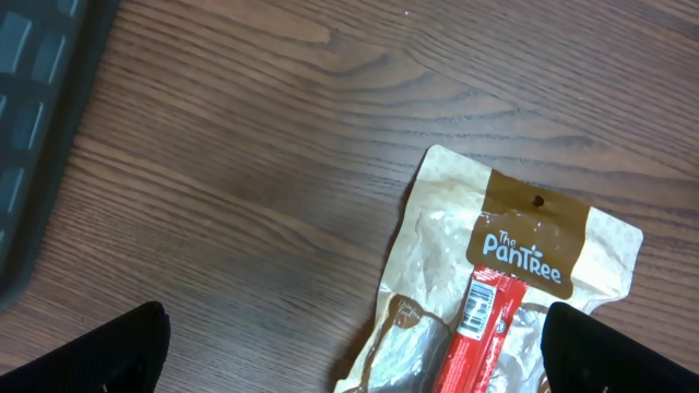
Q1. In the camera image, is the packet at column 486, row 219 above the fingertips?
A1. Yes.

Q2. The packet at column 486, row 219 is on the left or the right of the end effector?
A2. Right.

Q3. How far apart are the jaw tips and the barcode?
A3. 14.0 centimetres.

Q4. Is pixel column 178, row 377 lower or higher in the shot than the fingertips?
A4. Lower.

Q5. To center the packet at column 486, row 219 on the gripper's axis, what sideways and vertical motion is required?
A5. Right 8.5 centimetres, down 3.7 centimetres.

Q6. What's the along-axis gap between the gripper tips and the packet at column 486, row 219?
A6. 12.0 centimetres.

